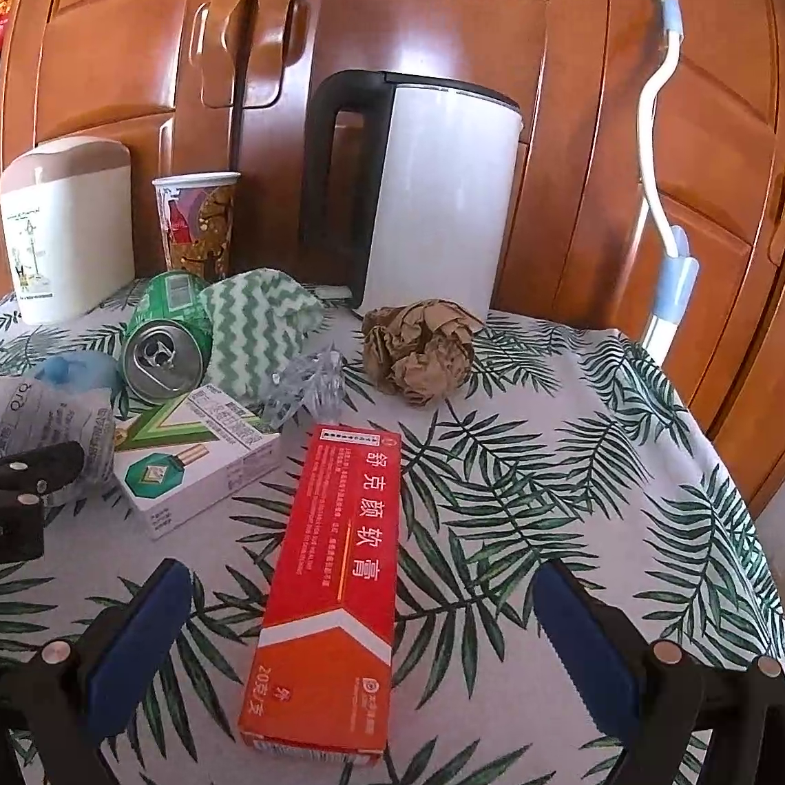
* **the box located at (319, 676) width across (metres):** 0.04
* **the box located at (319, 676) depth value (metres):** 0.11
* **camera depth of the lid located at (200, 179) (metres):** 0.31
